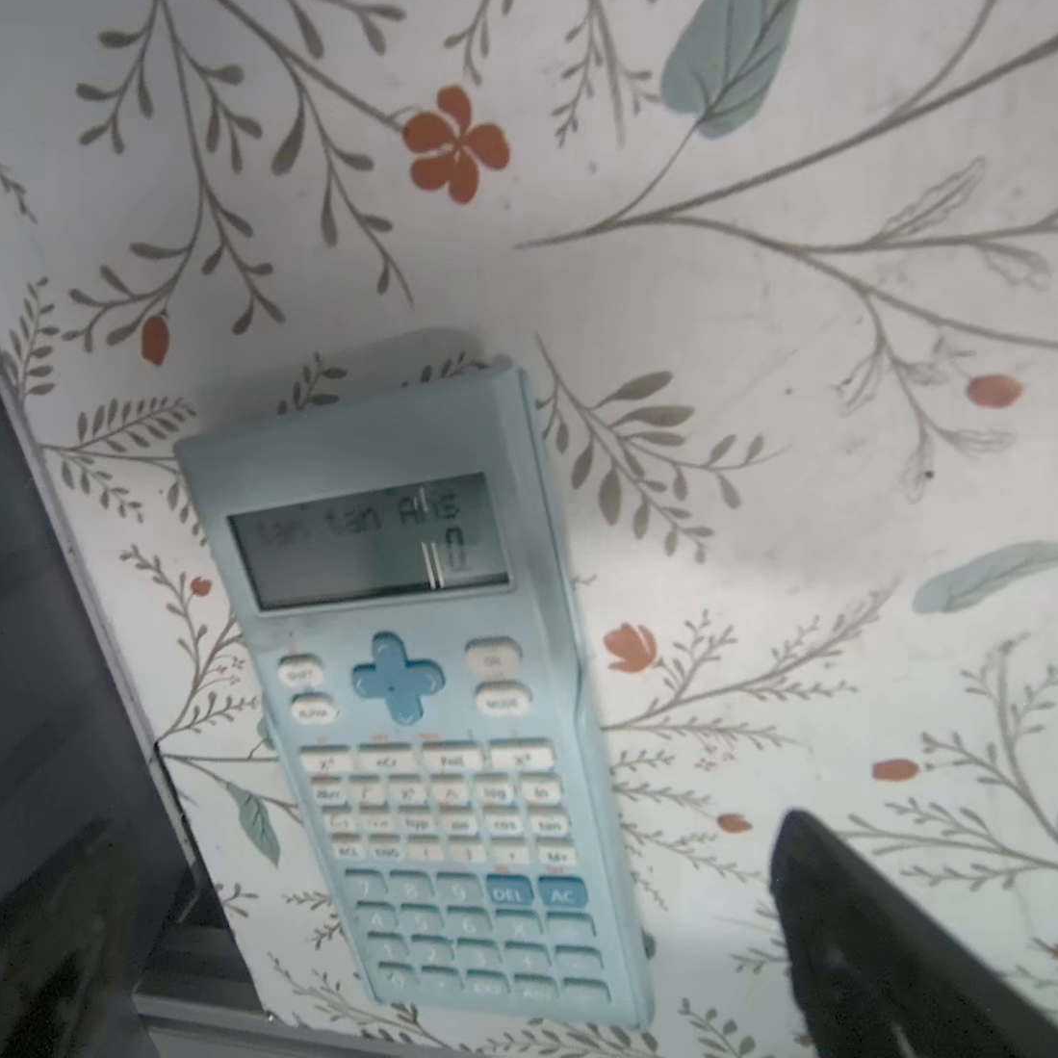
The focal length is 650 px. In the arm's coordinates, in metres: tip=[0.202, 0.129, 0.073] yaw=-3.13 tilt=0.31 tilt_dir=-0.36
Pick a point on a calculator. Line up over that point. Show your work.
Calculator: at (422, 702)
Where the gripper would land: (503, 664)
Error right in the picture ~ -0.018 m
Error up in the picture ~ -0.015 m
Picture right, in the arm's axes = (cos(yaw), sin(yaw)) = (cos(-3.13), sin(-3.13)) = (-1.000, -0.012)
Picture up, in the arm's axes = (-sin(yaw), cos(yaw)) = (0.012, -1.000)
Move = error right * picture right + error up * picture up = -0.018 * (-1.000, -0.012) + (-0.015) * (0.012, -1.000) = (0.018, 0.015) m
Target = tip + move = (0.202, 0.129) + (0.018, 0.015) = (0.220, 0.144) m
Length of the move = sqrt(0.018**2 + 0.015**2) = 0.023 m
Lined up to begin with (within 0.02 m)? 0.023 >= 0.02, so no
